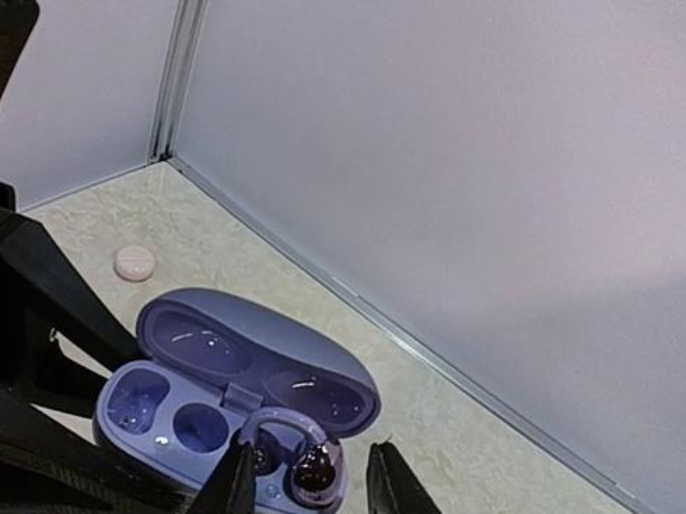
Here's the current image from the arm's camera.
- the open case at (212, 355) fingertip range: 3 cm.
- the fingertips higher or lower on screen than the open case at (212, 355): Lower.
